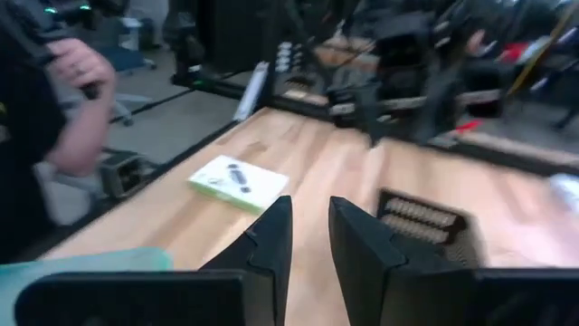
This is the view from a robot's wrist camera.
Prompt: Find: distance between gripper tips and the white-and-green cardboard card-reader box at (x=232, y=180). (Unit: m)
Response: About 0.320 meters

